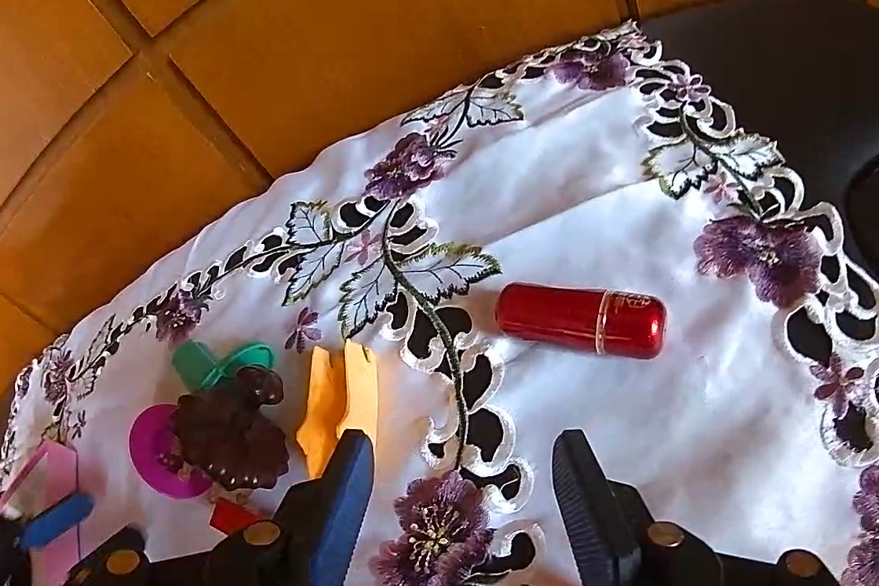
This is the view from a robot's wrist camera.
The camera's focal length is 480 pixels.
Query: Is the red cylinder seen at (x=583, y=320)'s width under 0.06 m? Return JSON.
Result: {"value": true}
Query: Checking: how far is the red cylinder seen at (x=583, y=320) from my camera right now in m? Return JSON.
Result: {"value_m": 0.187}
